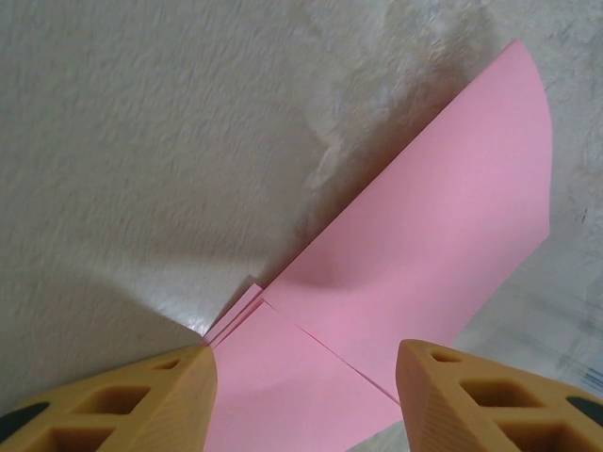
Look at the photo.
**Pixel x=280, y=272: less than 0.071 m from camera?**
nope

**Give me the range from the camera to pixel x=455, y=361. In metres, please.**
I'd estimate 0.078 m.

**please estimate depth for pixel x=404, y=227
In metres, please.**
Maybe 0.118 m.

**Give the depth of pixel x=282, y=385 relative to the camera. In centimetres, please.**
The depth is 11.2 cm.

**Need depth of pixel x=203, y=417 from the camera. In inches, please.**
The camera is 3.4 in from pixel x=203, y=417.

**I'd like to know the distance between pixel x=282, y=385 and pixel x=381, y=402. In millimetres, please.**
Somewhere around 56 mm.

